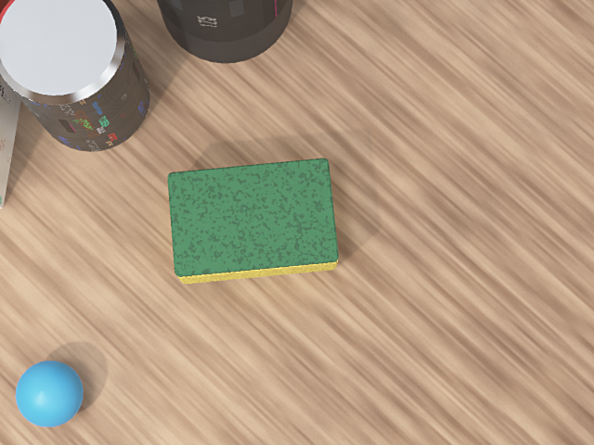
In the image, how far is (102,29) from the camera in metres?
0.596

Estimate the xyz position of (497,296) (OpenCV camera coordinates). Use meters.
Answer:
(0.127, 0.046, 0.678)

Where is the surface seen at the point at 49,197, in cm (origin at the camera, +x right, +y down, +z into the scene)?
(-15.9, -1.6, 69.0)

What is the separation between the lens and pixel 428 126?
0.699m

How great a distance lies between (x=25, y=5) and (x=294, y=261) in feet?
0.699

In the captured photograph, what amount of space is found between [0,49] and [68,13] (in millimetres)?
42

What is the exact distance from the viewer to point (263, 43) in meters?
0.693

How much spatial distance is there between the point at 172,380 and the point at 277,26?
0.234 meters

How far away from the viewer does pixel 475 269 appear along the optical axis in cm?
68.1

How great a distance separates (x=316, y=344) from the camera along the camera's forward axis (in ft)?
2.205

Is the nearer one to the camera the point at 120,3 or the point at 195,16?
the point at 195,16

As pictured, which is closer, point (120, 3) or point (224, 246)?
point (224, 246)

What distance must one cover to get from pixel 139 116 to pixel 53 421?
0.196 metres

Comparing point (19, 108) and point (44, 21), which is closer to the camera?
point (44, 21)

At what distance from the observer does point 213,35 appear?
658 millimetres

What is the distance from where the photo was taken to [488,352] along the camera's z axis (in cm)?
67.1

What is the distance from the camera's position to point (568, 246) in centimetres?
68.4

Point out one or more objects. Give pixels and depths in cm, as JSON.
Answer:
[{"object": "can", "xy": [74, 69], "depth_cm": 59.1}, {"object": "sponge", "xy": [252, 221], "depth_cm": 64.9}]
